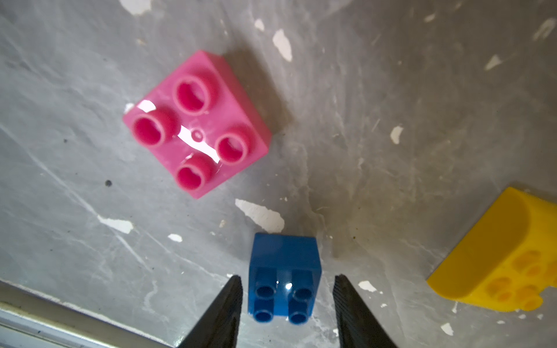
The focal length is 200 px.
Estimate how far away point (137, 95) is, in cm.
7.4
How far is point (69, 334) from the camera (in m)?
0.128
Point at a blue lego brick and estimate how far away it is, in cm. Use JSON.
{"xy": [285, 279], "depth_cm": 8.9}
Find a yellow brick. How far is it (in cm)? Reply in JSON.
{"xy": [497, 259], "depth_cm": 9.1}
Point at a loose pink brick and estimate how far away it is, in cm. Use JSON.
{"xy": [197, 123], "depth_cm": 6.0}
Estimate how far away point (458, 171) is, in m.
0.090
